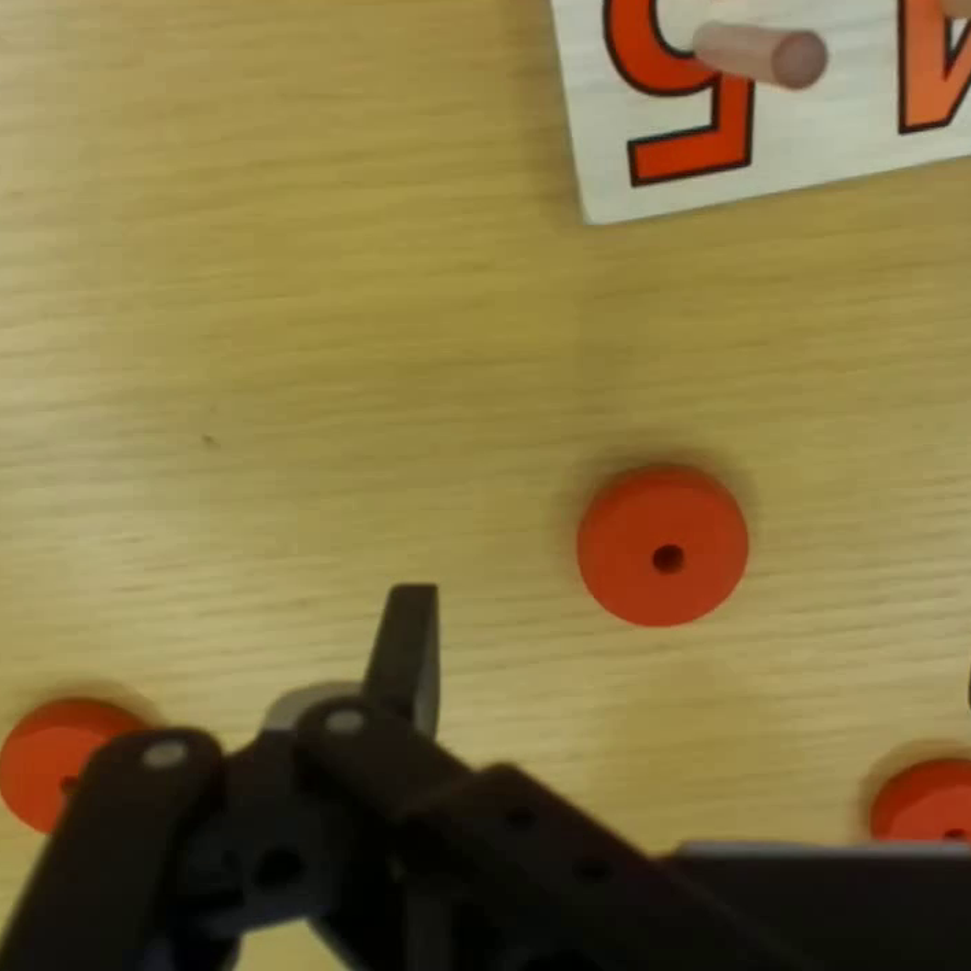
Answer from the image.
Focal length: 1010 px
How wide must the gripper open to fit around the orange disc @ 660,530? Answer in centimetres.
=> 3.6 cm
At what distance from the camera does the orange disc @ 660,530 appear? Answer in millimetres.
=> 213 mm
